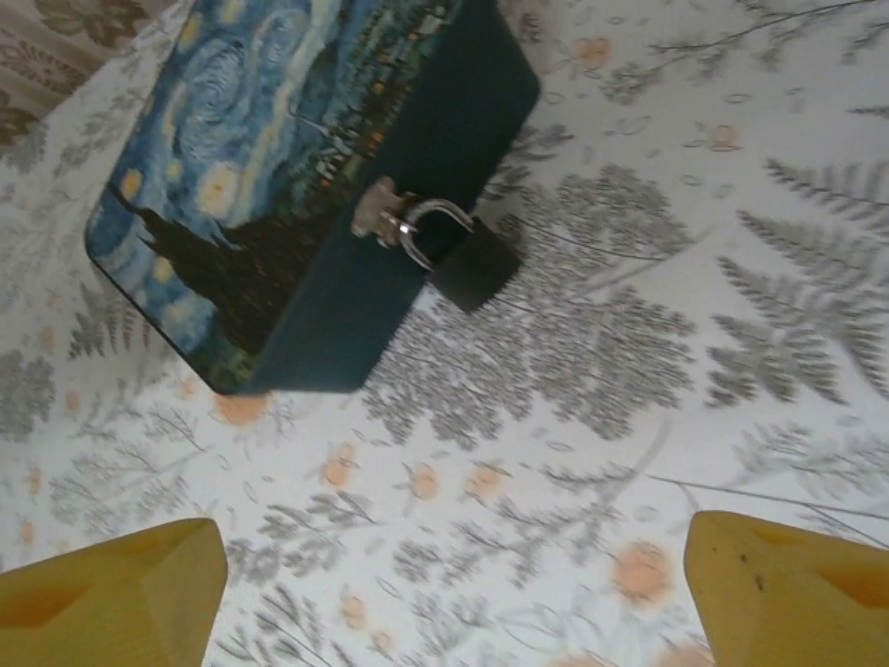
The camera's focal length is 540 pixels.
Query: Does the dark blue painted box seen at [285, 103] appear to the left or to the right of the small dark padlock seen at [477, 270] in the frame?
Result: left
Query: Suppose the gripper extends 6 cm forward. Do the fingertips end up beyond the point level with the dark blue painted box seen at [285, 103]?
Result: No.
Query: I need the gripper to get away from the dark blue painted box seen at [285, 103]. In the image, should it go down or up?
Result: down
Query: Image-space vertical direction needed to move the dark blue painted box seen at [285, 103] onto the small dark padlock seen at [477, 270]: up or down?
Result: down
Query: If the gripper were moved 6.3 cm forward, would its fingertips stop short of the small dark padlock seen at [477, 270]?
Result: Yes.
